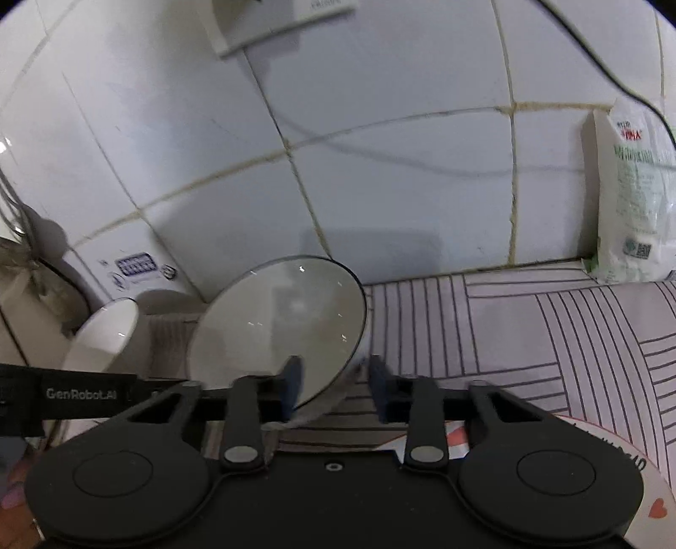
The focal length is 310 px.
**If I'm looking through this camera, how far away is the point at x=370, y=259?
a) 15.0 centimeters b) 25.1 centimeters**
b

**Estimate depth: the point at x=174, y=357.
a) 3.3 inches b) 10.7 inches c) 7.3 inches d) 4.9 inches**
b

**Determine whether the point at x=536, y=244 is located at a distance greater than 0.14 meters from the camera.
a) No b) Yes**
b

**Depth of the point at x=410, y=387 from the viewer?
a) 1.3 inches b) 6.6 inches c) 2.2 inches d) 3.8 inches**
d

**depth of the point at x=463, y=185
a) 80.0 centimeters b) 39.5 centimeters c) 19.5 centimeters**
c

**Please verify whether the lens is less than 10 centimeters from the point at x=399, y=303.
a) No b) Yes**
a

